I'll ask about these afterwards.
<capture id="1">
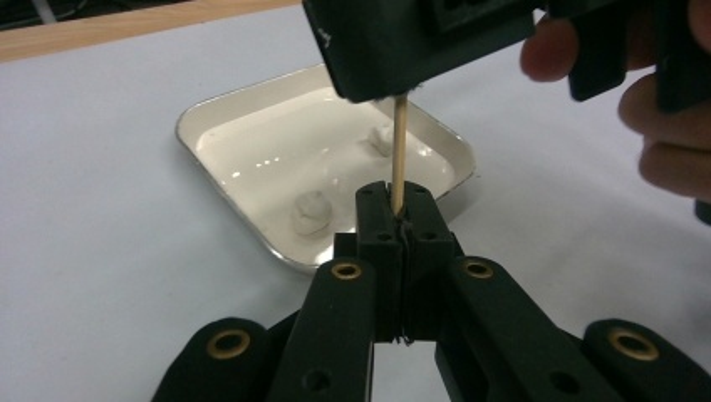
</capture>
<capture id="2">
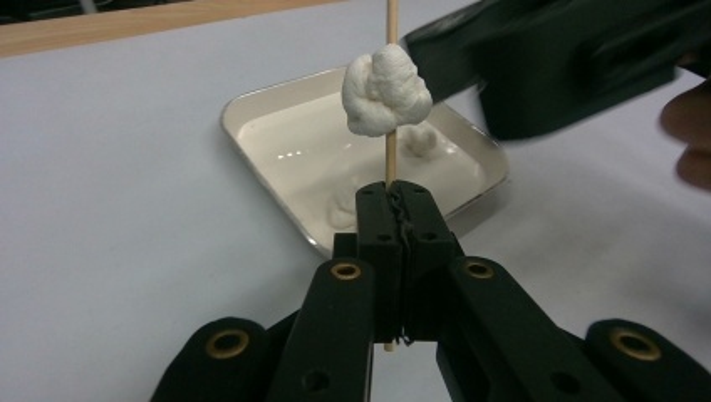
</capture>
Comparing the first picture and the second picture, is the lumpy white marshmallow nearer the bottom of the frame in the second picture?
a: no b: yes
a
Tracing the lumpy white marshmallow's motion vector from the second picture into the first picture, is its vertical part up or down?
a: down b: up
a
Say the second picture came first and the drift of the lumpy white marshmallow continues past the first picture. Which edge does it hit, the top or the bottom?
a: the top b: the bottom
b
